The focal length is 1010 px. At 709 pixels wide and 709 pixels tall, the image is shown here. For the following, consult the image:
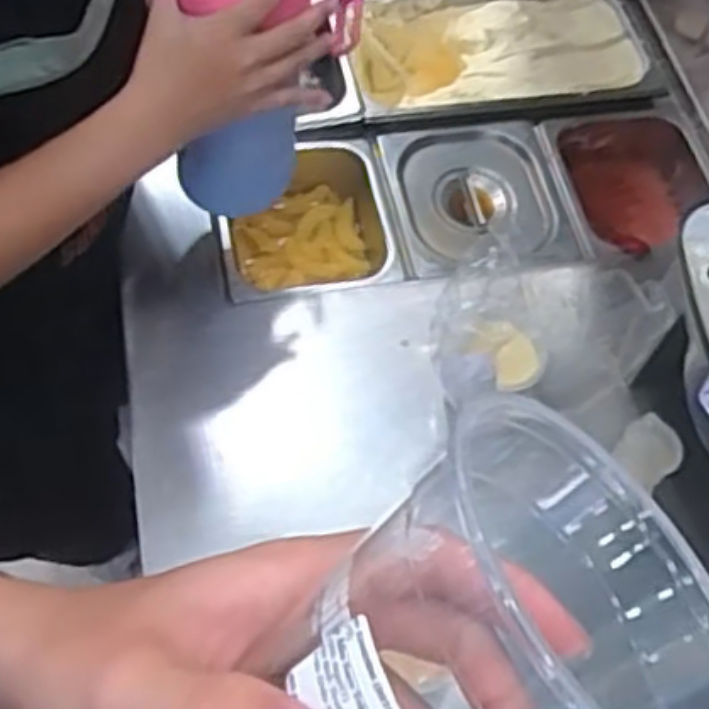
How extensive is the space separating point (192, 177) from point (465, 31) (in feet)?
1.37

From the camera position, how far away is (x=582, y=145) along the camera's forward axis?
997 mm

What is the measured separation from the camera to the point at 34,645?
283 mm

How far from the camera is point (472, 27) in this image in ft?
3.32

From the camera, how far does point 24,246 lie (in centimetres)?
59.4

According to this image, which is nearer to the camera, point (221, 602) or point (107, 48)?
point (221, 602)

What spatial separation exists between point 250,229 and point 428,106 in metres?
0.21

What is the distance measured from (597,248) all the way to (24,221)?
0.52m

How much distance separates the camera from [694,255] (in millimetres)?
456

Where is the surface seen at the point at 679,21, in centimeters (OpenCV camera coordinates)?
(33.2, -34.1, 101.3)

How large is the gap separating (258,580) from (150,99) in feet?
1.34

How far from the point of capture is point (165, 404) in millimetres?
797

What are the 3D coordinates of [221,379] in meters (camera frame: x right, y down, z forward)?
(-0.106, 0.018, 0.803)

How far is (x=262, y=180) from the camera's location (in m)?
0.75

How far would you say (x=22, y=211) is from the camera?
0.58 m

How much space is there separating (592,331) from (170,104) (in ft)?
1.10

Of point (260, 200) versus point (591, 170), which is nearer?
point (260, 200)

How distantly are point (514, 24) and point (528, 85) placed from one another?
0.08 meters

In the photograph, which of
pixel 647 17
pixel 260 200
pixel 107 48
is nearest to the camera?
pixel 107 48

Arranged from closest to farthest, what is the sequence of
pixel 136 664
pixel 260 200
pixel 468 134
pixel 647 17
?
1. pixel 136 664
2. pixel 260 200
3. pixel 468 134
4. pixel 647 17

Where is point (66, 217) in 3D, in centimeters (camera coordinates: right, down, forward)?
(-17.5, -8.3, 60.3)

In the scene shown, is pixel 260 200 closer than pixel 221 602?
No

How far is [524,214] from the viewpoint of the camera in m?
0.92
